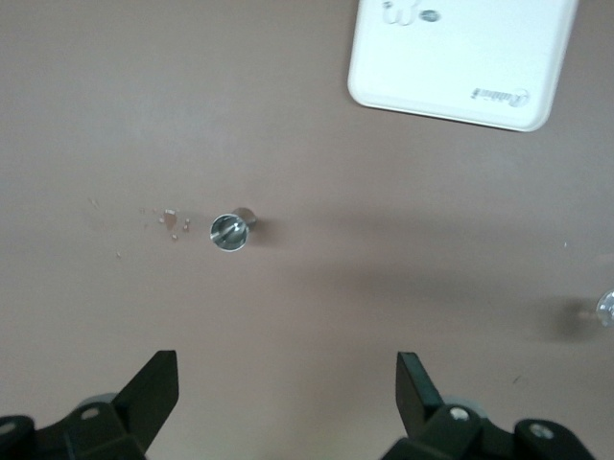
Prompt: Give me the depth of the surface at x=374, y=107. Answer in a sentence.
Response: The depth at the surface at x=374, y=107 is 22.0 inches.

Prompt: More than 10 inches between the camera and the surface at x=108, y=375? True or false?
Response: True

Prompt: How far is the surface at x=374, y=107 away from the surface at x=108, y=375? Reply in plain English.
Response: Straight-line distance, the surface at x=374, y=107 to the surface at x=108, y=375: 24.1 inches.

